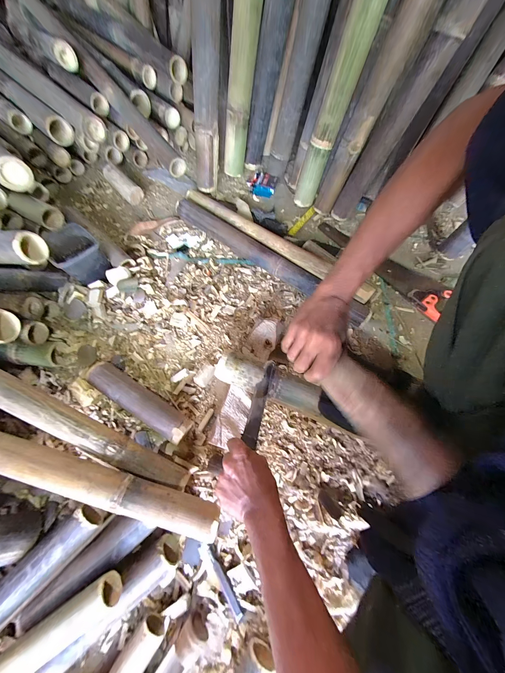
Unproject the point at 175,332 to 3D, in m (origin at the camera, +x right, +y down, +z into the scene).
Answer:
(-0.210, -0.010, 0.608)

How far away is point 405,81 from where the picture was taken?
1.663 feet

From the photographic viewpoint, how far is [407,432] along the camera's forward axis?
0.261m

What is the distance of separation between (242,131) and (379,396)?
0.831 metres

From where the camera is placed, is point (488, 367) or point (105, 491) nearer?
point (488, 367)

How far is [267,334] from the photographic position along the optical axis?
0.573m

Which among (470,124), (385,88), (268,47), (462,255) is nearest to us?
(470,124)

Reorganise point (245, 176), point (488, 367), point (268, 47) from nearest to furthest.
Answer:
point (488, 367), point (268, 47), point (245, 176)

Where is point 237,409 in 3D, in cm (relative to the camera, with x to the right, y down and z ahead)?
(-3.5, 16.8, 51.8)

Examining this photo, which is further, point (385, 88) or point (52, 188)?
point (52, 188)

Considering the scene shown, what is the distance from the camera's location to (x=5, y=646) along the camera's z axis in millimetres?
396

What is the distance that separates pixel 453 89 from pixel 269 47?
497 mm

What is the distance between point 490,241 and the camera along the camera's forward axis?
182 mm

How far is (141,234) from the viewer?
709 millimetres

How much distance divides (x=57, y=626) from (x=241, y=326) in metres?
0.621

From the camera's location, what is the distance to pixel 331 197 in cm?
71.2

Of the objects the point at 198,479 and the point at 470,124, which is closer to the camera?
the point at 470,124

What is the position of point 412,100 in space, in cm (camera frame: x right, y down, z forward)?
(36.9, -54.4, 51.7)

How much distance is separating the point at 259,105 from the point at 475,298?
83.0cm

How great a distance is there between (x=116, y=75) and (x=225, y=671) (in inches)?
56.95

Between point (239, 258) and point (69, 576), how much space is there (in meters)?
0.786

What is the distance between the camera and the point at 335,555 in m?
0.461

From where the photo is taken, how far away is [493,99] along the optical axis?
23.3 cm
